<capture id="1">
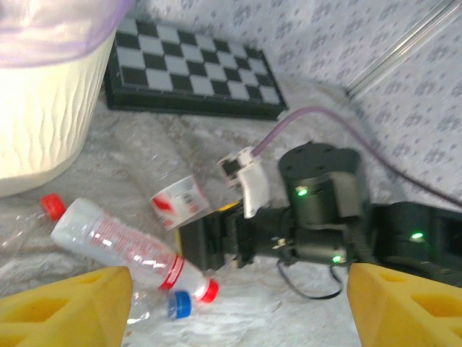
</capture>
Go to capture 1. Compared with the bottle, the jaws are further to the right in the image.
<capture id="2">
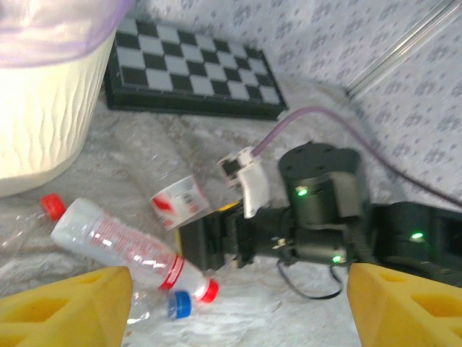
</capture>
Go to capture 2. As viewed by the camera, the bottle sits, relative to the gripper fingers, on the left.
